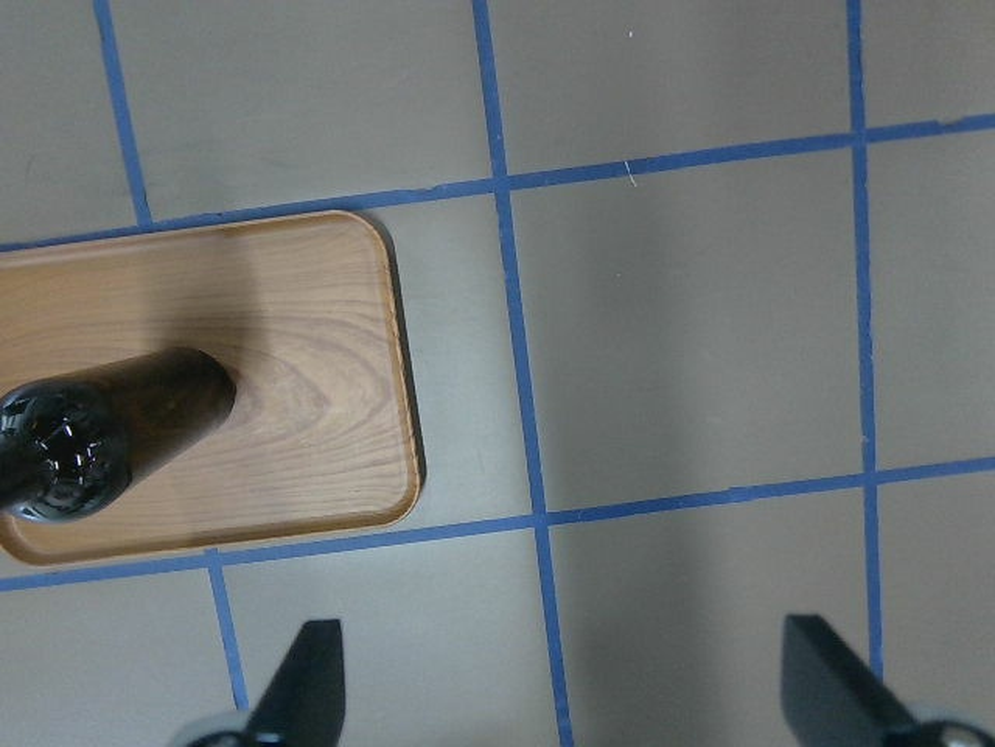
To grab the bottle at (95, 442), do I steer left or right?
left
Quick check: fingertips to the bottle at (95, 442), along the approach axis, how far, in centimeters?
approx. 18.6 centimeters
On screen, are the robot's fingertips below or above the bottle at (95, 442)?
below
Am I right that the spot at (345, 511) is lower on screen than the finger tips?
no
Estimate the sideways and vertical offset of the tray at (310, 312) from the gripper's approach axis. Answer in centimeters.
left 14.4 centimeters and up 6.6 centimeters
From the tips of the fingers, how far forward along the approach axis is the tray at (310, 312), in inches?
approx. 13.5 inches
